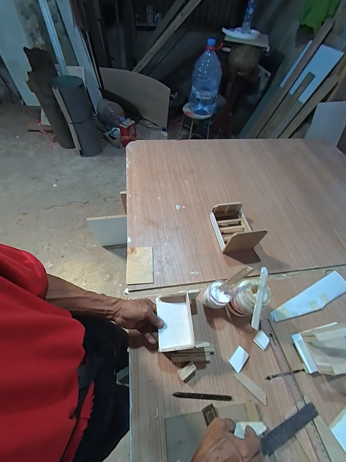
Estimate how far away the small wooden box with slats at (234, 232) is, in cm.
63.3
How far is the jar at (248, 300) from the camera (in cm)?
49.0
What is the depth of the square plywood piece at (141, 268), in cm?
58.7
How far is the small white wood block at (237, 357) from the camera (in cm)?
47.1
